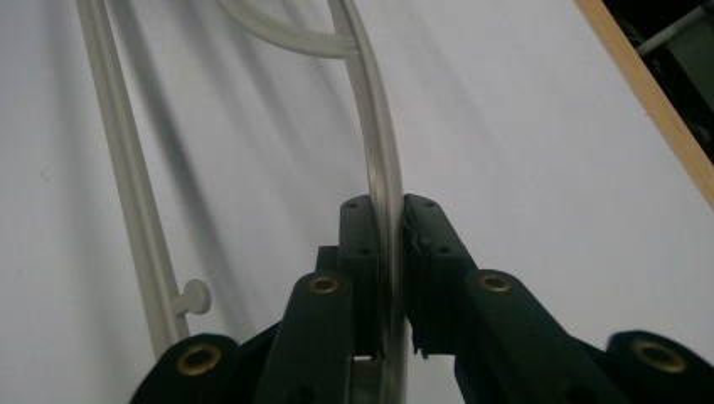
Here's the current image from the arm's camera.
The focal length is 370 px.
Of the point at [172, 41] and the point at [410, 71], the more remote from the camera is the point at [410, 71].
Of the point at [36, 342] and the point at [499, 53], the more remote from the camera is the point at [499, 53].
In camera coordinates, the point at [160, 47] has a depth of 20.0 centimeters.
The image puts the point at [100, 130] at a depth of 17.6 centimeters.
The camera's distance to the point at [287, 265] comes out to 19.0 centimeters.
